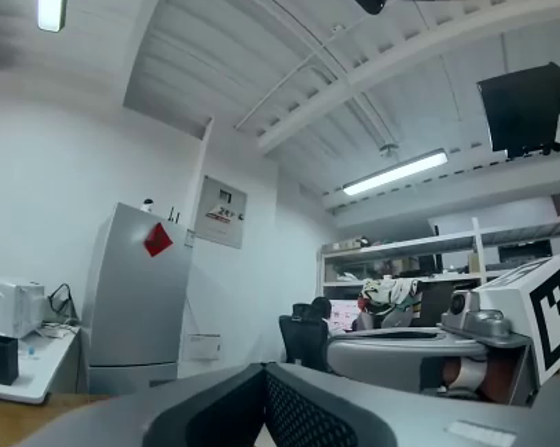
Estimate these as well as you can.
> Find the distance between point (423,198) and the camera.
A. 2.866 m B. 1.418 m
A
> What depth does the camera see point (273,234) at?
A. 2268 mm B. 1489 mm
A
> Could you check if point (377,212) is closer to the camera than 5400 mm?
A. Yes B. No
A
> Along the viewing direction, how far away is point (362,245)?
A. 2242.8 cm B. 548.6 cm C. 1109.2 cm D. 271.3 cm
D
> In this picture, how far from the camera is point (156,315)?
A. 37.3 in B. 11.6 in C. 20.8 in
A
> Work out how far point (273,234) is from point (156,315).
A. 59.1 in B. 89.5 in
A
